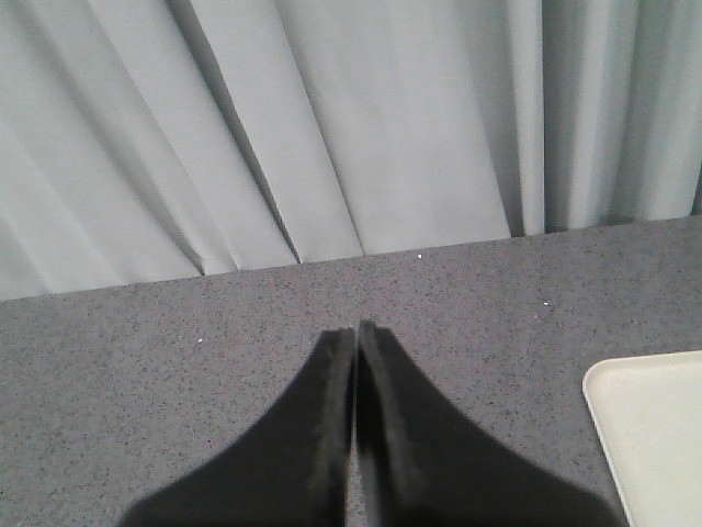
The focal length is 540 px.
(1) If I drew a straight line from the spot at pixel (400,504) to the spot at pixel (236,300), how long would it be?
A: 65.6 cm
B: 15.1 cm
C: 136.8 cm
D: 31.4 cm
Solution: A
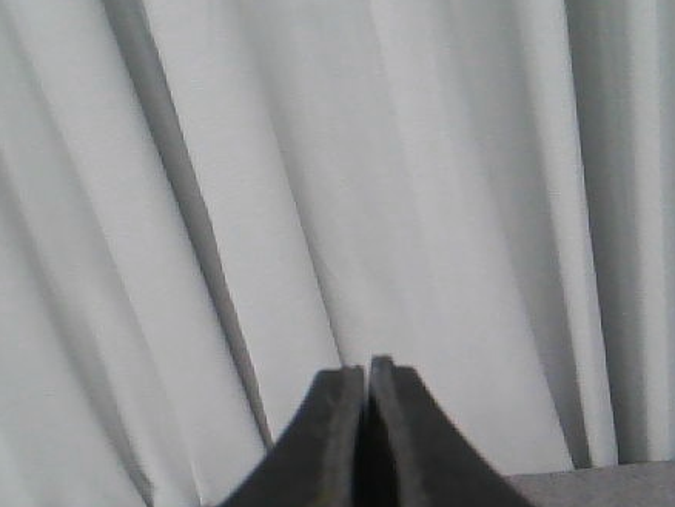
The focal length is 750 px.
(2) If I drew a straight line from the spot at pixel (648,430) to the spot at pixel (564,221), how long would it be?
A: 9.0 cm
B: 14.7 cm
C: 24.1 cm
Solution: C
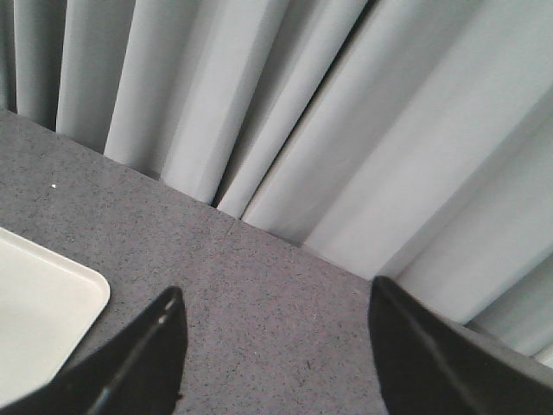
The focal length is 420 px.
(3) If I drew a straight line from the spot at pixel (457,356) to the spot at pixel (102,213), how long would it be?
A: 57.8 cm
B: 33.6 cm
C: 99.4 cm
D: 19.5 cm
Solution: A
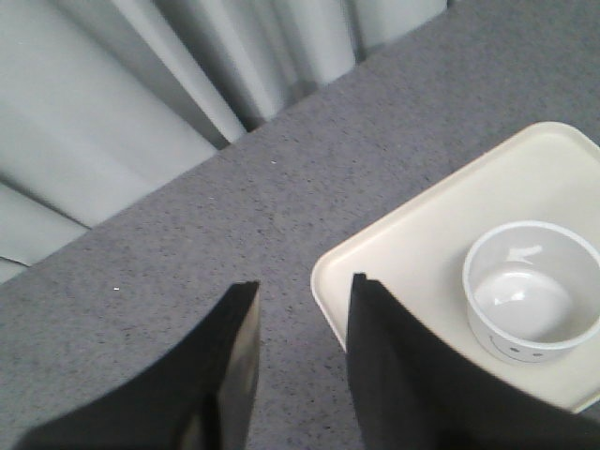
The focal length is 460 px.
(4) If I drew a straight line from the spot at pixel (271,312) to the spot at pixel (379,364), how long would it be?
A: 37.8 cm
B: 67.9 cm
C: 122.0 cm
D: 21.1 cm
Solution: A
